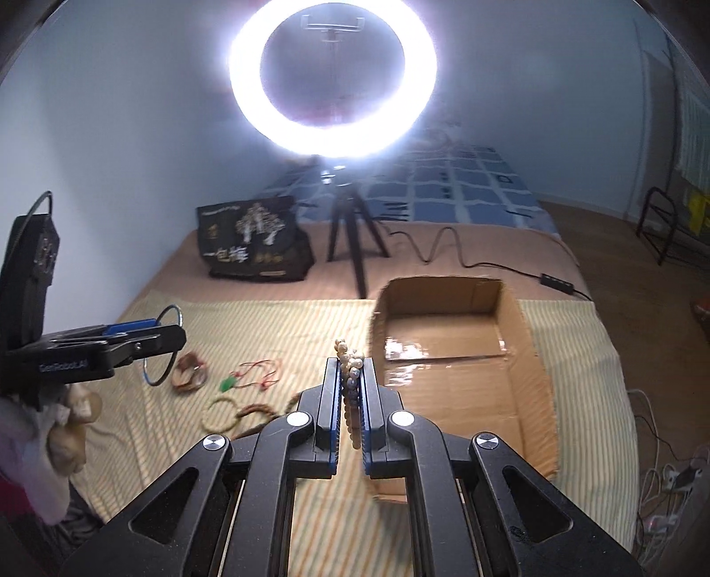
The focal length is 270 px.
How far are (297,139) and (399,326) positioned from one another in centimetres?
29.2

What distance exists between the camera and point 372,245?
1.807 feet

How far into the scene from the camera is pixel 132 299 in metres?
0.54

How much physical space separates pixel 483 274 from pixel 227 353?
43.9 cm

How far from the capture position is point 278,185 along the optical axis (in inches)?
40.74

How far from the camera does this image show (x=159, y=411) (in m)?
0.31

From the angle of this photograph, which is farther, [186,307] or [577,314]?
[186,307]

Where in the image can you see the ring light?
(333, 75)

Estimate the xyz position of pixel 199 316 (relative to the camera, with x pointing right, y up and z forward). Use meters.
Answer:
(-0.276, -0.039, 0.450)

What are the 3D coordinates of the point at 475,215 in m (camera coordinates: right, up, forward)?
(0.315, 0.199, 0.615)

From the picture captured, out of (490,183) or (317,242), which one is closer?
(317,242)

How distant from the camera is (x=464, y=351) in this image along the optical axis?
318 millimetres

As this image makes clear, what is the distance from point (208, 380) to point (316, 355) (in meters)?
0.17

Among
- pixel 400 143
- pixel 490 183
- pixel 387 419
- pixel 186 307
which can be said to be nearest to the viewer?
pixel 387 419

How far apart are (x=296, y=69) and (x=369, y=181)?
0.64 metres

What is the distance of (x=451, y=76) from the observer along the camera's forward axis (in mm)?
1058

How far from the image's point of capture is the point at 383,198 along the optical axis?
0.76m

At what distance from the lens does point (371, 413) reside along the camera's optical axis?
80 millimetres
